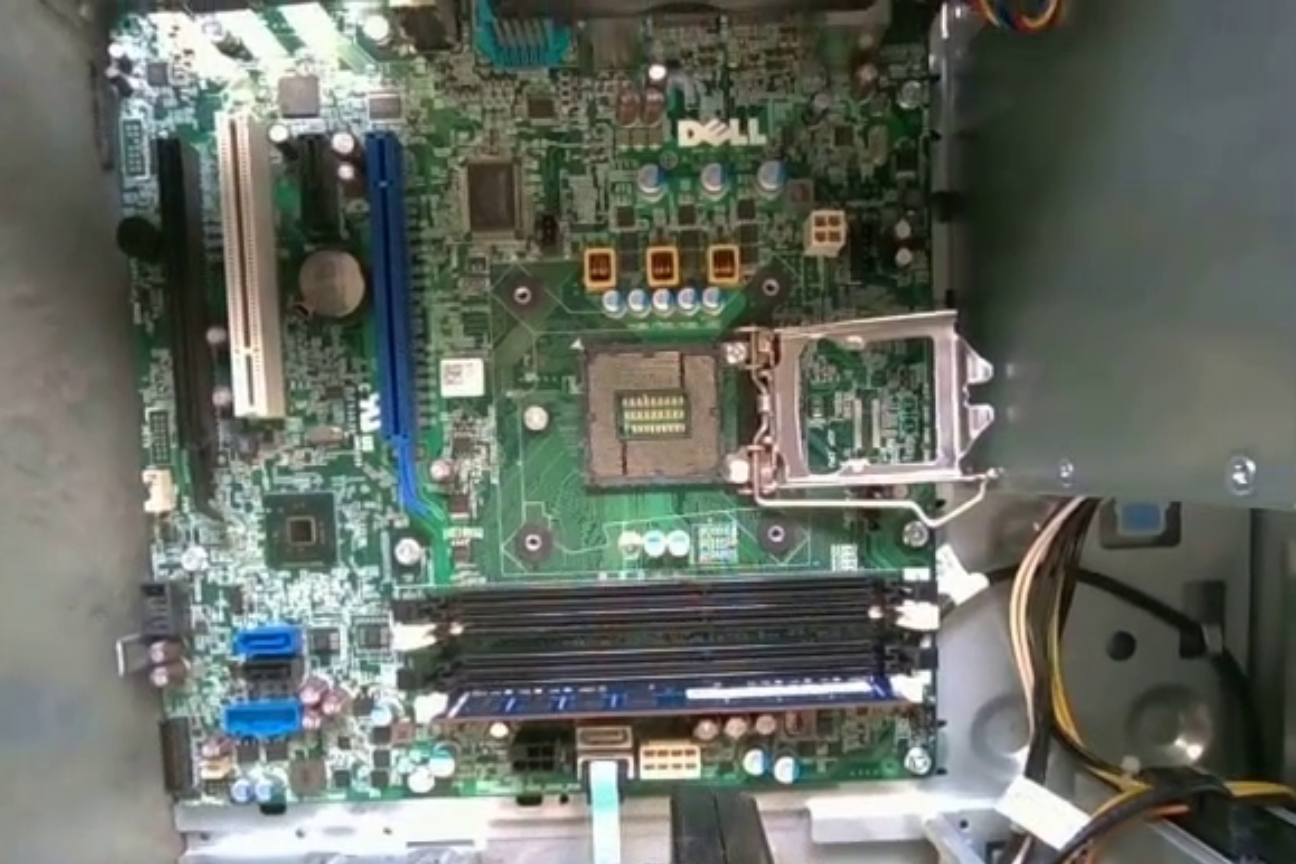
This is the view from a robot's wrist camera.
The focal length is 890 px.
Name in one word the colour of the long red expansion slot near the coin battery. Blue
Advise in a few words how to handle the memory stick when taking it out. Open the end clips, hold by edges
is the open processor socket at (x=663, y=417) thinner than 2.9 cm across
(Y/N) N
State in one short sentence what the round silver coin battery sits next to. The coin battery is next to the long blue expansion slot.
